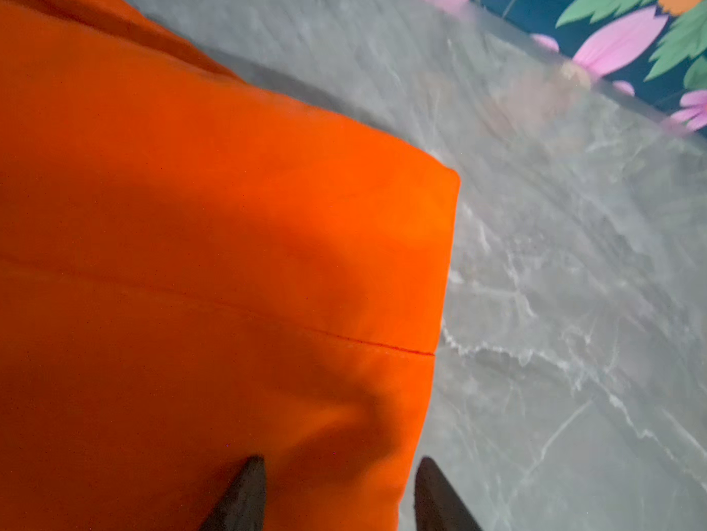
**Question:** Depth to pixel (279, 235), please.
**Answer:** 10 centimeters

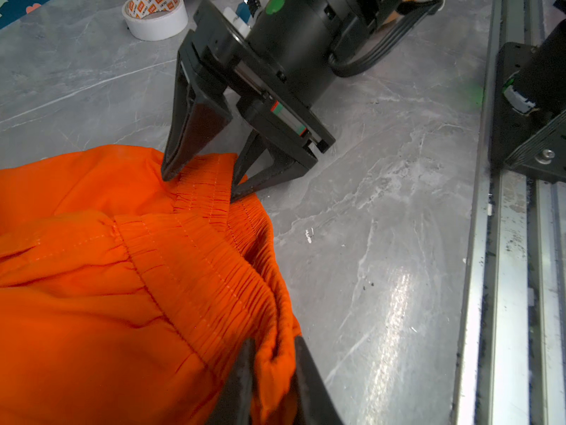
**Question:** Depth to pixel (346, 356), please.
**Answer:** 17 centimeters

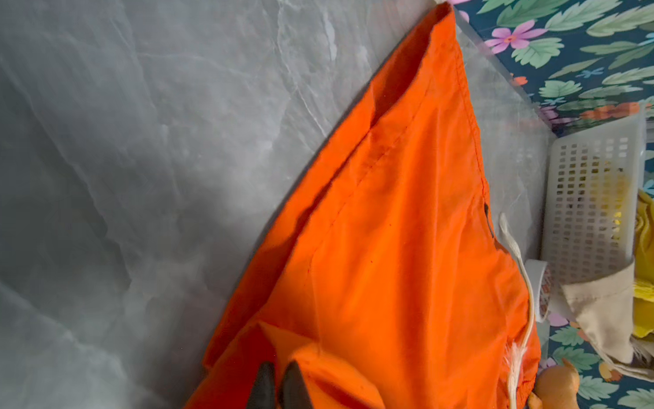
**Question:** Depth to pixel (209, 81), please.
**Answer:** 12 centimeters

